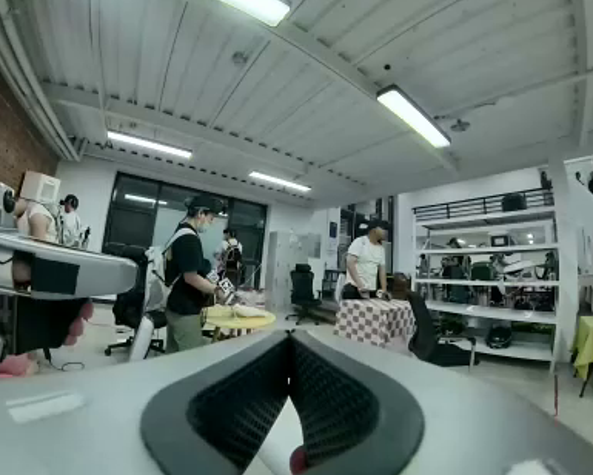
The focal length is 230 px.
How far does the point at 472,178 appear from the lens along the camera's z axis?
3.310 metres

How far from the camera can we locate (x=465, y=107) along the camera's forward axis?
2078mm

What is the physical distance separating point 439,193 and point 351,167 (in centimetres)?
437.1

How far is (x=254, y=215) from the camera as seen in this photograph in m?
5.687

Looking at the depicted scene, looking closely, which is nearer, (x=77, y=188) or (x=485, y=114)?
(x=485, y=114)

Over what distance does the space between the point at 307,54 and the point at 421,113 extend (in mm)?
1165

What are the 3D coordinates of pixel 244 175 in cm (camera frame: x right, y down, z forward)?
(-113.3, -134.3, 485.8)

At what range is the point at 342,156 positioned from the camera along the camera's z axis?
368.8cm

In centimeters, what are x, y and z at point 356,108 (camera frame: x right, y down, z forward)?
(70.4, -148.9, 244.7)

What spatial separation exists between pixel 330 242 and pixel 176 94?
4.694 metres

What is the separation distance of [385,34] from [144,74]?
2460mm

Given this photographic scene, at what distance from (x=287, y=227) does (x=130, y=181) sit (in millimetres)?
3736

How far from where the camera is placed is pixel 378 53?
163.2cm

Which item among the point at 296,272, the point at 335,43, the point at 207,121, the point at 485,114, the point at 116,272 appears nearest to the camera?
the point at 116,272

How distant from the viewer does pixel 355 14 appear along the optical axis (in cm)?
129.6

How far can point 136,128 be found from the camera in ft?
10.000

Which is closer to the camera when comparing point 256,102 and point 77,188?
point 256,102

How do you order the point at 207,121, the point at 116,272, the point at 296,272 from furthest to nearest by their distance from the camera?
the point at 296,272, the point at 207,121, the point at 116,272

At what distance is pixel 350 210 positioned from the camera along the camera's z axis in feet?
19.997

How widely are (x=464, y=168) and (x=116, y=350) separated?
5567 millimetres

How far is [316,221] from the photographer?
238.96 inches

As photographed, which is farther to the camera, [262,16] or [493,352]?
[493,352]

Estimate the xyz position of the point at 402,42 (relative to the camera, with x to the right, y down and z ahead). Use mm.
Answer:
(888, -1598, 1473)
